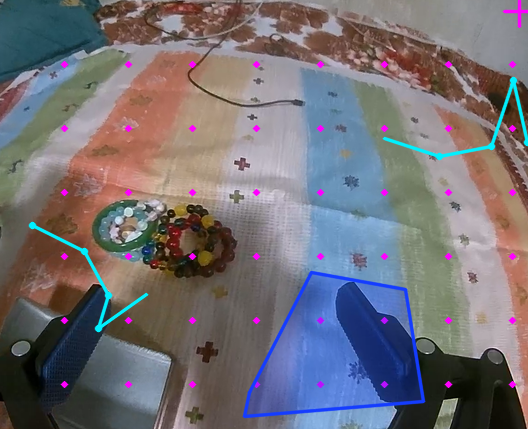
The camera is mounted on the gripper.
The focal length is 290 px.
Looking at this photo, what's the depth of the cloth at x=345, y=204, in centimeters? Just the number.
32.8
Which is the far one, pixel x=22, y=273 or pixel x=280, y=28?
pixel x=280, y=28
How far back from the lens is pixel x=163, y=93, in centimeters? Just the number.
43.0
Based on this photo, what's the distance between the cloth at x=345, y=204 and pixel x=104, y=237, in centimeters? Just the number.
27.2
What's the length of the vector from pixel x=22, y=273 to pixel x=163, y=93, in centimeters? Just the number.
35.6
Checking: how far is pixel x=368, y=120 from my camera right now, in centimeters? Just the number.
46.2
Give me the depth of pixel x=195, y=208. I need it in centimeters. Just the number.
29.1
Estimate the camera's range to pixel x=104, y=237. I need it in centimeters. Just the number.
26.4
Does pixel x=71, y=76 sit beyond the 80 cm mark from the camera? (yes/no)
no
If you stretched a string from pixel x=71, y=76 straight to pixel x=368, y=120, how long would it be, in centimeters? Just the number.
61.1
